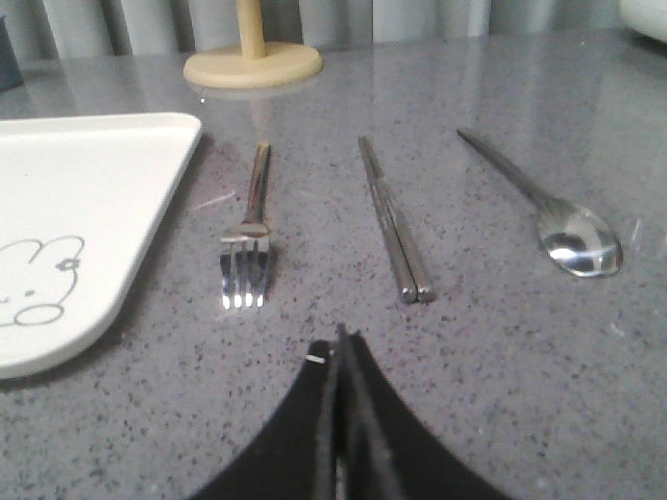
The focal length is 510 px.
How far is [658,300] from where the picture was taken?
0.716 ft

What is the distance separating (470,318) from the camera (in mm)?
214

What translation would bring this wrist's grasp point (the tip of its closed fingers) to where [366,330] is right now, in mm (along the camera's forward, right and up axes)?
(94, 12, -6)

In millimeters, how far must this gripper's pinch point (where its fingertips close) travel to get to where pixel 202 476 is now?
73

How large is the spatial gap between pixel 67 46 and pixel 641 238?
66.2cm

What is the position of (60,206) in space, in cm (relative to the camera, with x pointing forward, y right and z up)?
(31.2, -16.2, 1.9)

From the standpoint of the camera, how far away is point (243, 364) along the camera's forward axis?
19.8cm

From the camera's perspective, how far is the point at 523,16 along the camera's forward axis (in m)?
0.659

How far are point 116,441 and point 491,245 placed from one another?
18.7 centimetres

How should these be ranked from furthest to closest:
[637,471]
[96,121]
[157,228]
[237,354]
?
[96,121], [157,228], [237,354], [637,471]

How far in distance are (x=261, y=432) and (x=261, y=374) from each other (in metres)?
0.118

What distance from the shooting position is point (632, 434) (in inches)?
6.47

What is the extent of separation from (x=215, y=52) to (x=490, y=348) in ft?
1.666

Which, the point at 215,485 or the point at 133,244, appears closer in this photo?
the point at 215,485

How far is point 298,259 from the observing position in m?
0.256

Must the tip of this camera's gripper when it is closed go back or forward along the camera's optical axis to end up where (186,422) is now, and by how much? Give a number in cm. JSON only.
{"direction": "forward", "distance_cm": 6.0}

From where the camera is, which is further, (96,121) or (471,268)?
(96,121)

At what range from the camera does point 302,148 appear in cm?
37.8

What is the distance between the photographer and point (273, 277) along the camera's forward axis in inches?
9.64

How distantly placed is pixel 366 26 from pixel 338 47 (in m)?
0.049

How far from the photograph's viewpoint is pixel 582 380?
18.4 centimetres

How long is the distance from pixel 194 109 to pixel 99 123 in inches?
3.37

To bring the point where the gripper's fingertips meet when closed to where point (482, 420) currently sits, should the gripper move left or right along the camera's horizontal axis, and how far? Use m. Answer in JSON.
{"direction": "right", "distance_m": 0.047}

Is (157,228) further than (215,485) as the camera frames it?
Yes

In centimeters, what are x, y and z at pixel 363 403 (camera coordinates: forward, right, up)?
(8.5, 0.5, -2.7)

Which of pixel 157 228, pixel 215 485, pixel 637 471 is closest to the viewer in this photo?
pixel 215 485

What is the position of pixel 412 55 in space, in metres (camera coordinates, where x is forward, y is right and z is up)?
(0.595, 0.094, 0.210)
